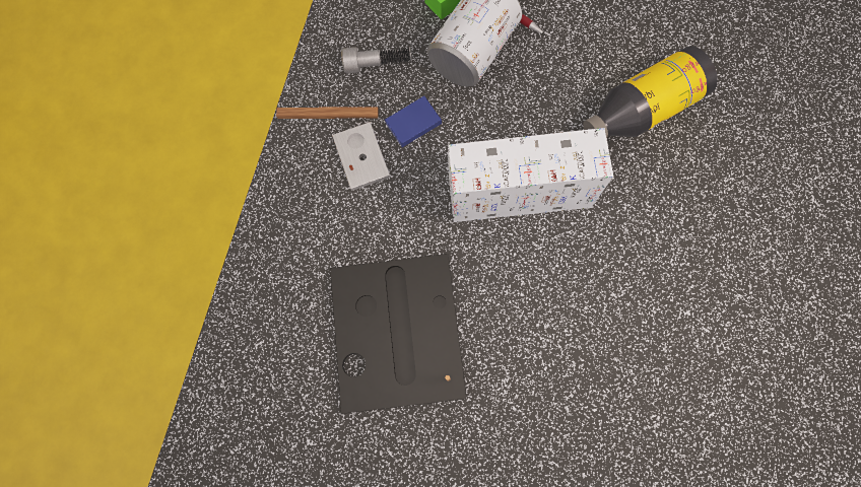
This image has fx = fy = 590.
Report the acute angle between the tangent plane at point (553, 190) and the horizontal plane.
about 90 deg
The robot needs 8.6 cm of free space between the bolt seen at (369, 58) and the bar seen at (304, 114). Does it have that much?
no
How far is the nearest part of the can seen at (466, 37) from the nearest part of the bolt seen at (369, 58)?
about 2.3 cm
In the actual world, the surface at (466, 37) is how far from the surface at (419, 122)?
about 11.4 cm
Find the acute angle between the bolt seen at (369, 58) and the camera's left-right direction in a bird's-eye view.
about 5 deg
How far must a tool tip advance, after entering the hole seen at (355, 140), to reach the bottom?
about 0.7 cm
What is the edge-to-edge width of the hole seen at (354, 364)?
about 2.6 cm
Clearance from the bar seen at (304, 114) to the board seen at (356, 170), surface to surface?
about 0.9 cm
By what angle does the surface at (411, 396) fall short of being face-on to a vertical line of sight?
about 0 deg
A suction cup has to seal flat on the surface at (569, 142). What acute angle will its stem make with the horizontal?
about 90 deg
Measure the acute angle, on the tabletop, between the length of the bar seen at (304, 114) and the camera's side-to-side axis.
about 1 deg
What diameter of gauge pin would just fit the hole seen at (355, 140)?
about 2.1 cm
